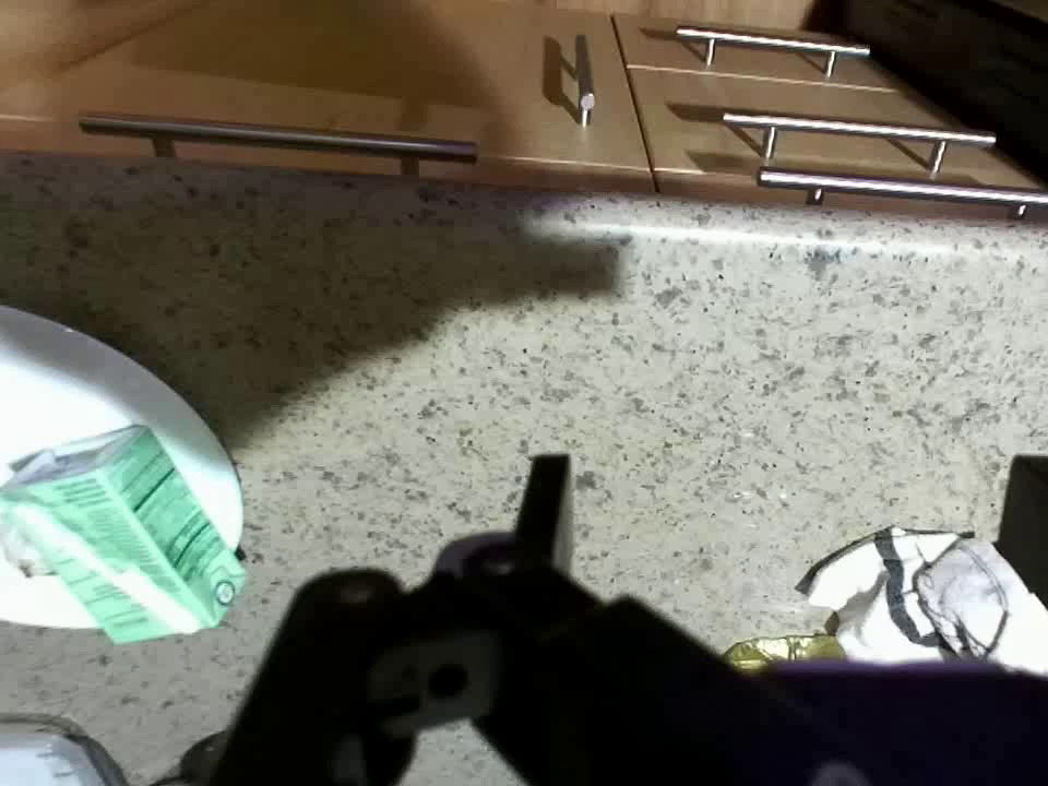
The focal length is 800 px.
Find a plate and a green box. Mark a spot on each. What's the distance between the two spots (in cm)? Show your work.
Plate: pixel (7, 382), depth ~ 39.8 cm
Green box: pixel (128, 546), depth ~ 40.1 cm
Gap in the image plane ~ 10.1 cm
Depth gap = 40.1 - 39.8 = 0.3 cm
Distance = sqrt(gap in the image plane**2 + depth gap**2) = sqrt(10.1**2 + 0.3**2) = 10.1 cm
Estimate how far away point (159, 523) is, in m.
0.414
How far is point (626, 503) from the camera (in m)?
0.491
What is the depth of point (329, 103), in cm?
49.6
